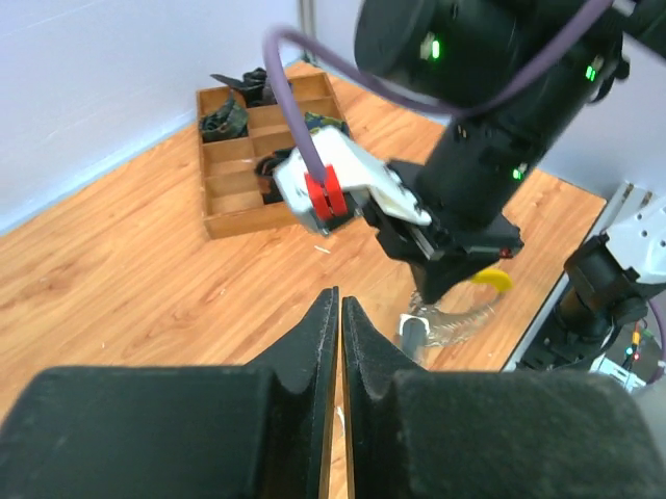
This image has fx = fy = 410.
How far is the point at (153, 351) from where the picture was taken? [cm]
52
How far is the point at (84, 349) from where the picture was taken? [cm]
52
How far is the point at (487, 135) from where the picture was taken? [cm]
22
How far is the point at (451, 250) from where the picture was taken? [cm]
24
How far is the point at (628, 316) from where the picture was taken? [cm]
42
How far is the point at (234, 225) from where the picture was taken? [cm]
62
